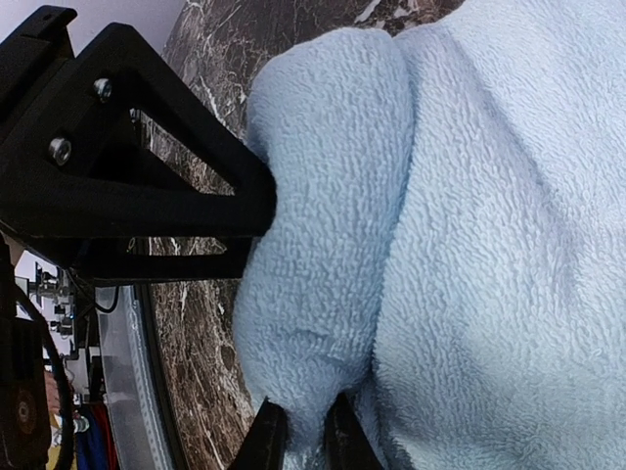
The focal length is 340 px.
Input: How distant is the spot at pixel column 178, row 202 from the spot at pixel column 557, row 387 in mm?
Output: 101 millimeters
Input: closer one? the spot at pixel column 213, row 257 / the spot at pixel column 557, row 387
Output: The spot at pixel column 557, row 387
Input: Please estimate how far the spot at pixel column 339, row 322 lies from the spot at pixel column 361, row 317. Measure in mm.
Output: 6 millimeters
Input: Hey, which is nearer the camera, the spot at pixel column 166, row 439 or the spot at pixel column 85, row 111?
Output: The spot at pixel column 85, row 111
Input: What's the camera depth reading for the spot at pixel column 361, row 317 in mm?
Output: 82 millimeters
